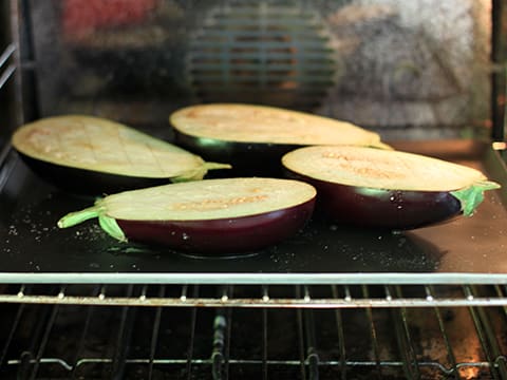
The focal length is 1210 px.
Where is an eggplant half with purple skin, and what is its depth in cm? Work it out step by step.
Location: (206, 213)
Endpoints: (58, 222), (312, 209)
Apparent size = √((312 − 58)² + (222 − 209)²) = 254 px
Real size ≈ 21.0 cm
Distance = focal length × real size / apparent size = 1210 × 21.0 / 254 = 100.0 cm
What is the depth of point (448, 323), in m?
1.183
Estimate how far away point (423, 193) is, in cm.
101.2
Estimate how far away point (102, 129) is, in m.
1.209
